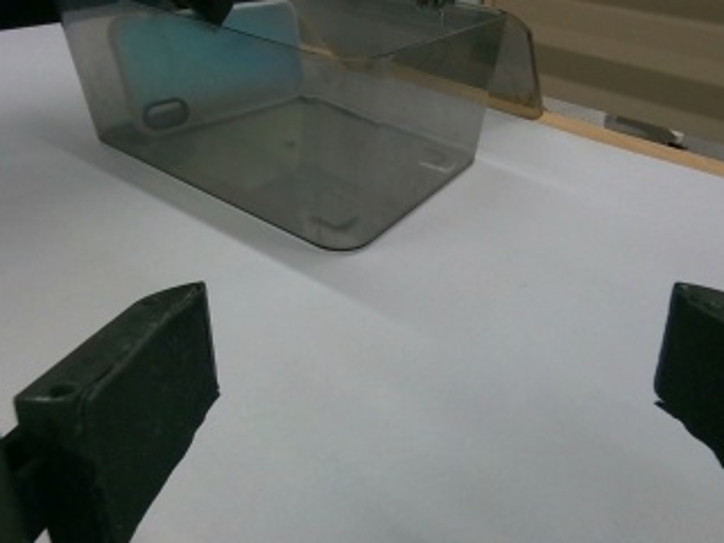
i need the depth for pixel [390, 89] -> about 21 cm
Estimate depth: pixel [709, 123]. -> about 117 cm
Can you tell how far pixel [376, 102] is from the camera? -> about 21 cm
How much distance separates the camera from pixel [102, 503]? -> about 6 cm
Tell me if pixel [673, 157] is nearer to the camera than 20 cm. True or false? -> false
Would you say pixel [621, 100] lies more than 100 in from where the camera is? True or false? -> false
